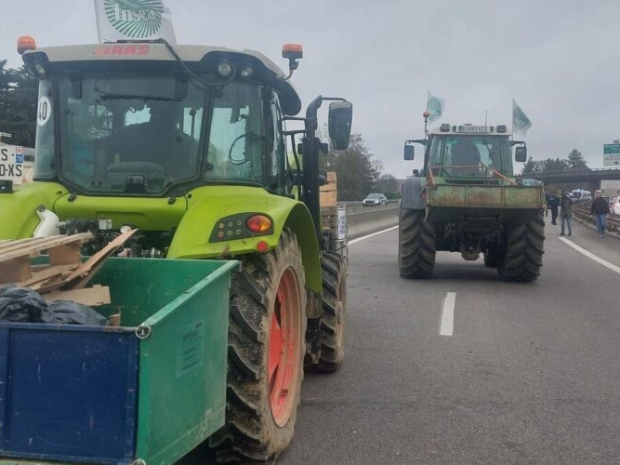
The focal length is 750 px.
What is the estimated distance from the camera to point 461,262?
18.0 metres

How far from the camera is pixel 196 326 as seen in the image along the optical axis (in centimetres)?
318

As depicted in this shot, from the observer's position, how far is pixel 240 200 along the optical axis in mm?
4548

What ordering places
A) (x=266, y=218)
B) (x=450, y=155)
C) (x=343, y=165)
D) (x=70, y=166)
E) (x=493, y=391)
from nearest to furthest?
1. (x=266, y=218)
2. (x=70, y=166)
3. (x=493, y=391)
4. (x=450, y=155)
5. (x=343, y=165)

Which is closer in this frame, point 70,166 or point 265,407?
point 265,407

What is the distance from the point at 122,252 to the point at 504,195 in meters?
9.06

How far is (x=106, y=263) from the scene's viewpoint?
4000 millimetres

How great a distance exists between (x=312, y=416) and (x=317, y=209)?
1996 millimetres

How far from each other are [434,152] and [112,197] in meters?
11.0

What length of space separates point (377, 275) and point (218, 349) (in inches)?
450

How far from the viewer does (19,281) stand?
357 centimetres

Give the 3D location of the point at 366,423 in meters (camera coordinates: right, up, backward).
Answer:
(0.40, -1.35, -5.32)

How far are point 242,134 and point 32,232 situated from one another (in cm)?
146

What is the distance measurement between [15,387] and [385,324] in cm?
682

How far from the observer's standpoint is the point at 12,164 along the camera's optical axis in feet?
36.7

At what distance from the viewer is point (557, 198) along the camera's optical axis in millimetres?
34073

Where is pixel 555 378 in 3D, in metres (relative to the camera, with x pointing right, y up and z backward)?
(2.17, -1.29, -6.58)

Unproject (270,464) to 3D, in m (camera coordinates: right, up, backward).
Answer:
(-0.22, -1.33, -4.33)

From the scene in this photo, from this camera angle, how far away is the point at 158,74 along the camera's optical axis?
16.3 feet

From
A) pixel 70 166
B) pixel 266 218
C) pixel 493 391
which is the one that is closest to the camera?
pixel 266 218

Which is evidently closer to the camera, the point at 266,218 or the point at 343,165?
the point at 266,218

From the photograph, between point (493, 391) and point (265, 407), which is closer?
point (265, 407)

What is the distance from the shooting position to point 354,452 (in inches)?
187
